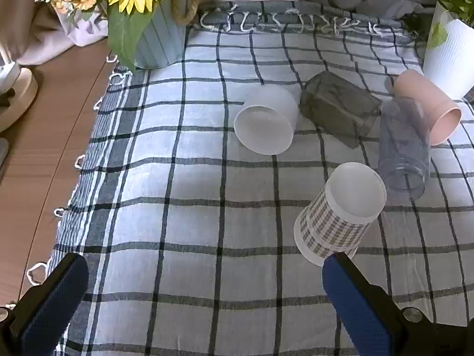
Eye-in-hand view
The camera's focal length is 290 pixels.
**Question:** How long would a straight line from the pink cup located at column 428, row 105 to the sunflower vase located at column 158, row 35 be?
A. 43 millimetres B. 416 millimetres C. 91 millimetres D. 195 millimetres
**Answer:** B. 416 millimetres

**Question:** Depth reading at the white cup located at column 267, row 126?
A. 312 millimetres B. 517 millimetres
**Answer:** A. 312 millimetres

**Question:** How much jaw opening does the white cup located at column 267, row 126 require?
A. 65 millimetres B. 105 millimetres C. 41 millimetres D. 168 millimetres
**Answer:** A. 65 millimetres

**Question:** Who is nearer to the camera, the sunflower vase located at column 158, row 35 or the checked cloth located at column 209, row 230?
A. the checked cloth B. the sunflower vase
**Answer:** A. the checked cloth

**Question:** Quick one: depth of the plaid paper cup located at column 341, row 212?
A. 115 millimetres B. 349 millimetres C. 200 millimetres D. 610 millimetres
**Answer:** C. 200 millimetres

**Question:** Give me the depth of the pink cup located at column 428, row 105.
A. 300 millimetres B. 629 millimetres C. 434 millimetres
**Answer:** A. 300 millimetres

